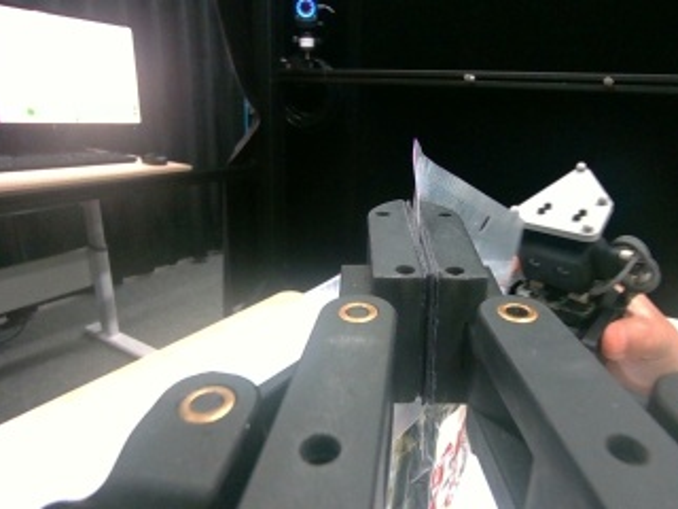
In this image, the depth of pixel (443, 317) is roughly 9 centimeters.
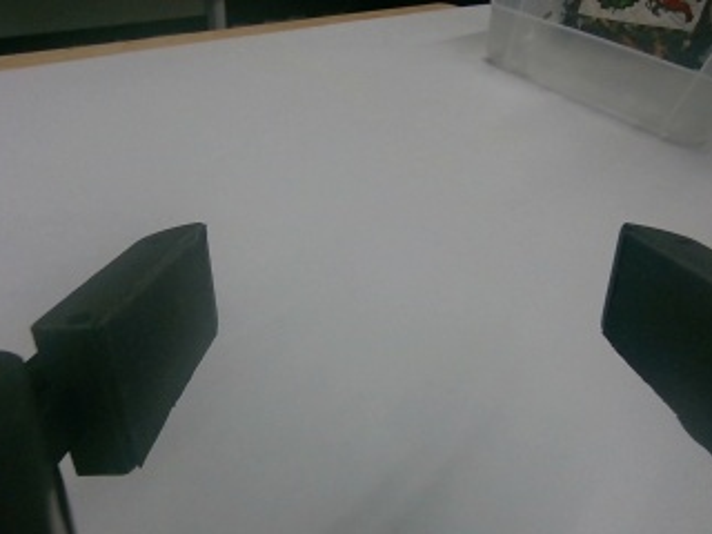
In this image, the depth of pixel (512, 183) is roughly 30 centimeters.
